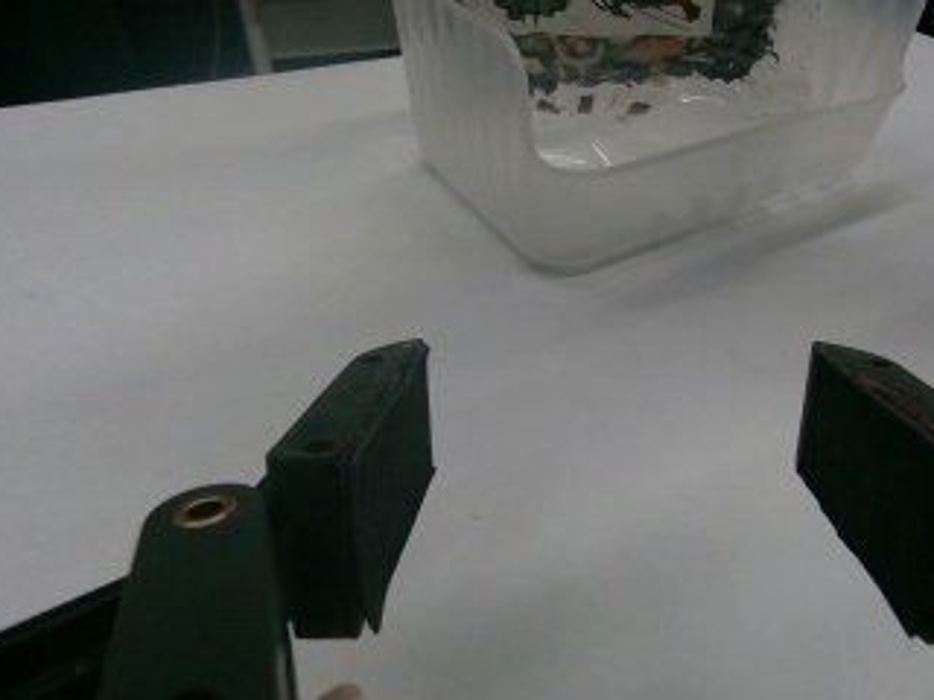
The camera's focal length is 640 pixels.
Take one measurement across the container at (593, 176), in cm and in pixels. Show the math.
Physical size ≈ 23.1 cm
Edges: (418, 135), (874, 135)
Apparent size = 874 - 418 = 456 px
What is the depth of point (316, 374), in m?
0.220
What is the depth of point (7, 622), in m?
0.156
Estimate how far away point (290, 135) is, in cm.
33.7
